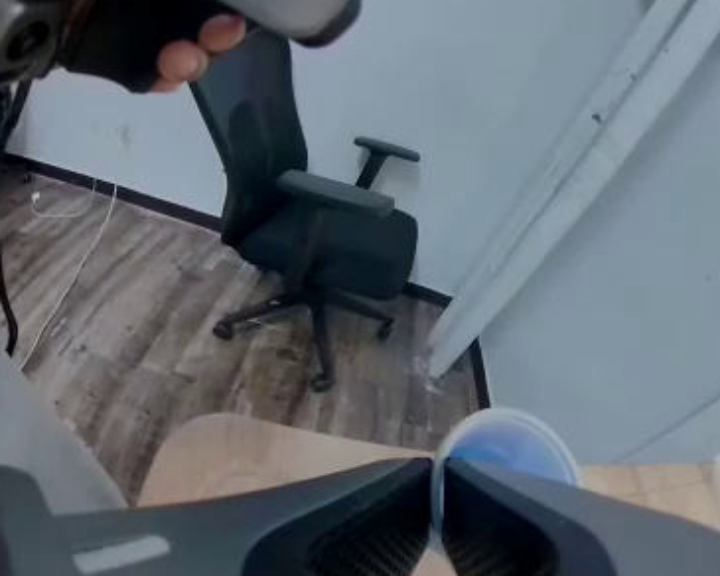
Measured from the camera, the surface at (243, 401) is 92 centimeters away.
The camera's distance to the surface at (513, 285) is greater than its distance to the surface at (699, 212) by 45 centimeters.
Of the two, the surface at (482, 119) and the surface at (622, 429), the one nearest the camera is the surface at (622, 429).
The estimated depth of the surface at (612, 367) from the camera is 55 centimeters.
